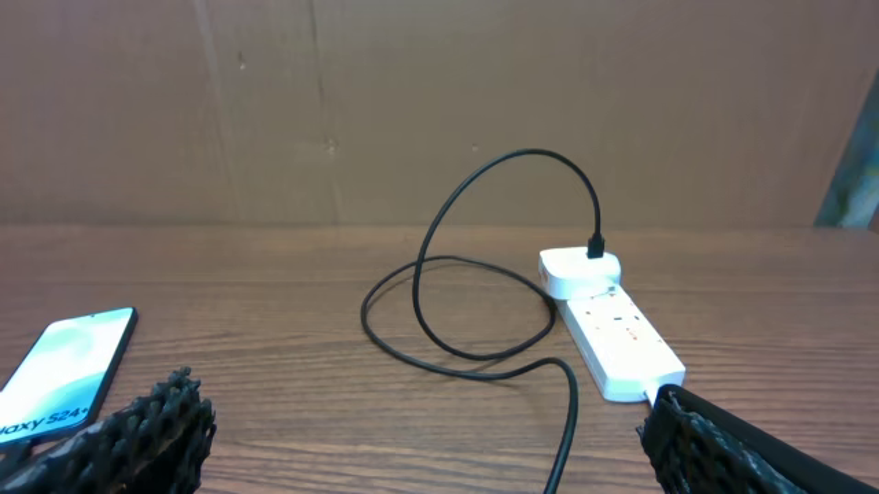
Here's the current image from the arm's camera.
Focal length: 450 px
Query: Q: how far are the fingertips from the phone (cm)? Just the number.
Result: 39.4
